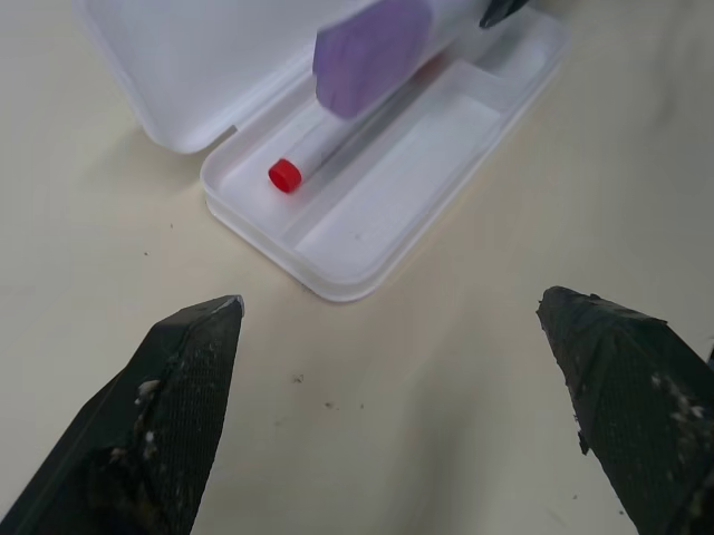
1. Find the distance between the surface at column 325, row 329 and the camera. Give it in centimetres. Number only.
19.3
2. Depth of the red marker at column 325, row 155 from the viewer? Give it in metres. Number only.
0.234
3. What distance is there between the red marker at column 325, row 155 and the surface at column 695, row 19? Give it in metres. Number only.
0.287
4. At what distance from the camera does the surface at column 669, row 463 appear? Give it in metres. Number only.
0.062
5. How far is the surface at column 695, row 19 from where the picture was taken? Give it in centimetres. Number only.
31.2
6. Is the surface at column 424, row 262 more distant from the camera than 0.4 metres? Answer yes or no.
No
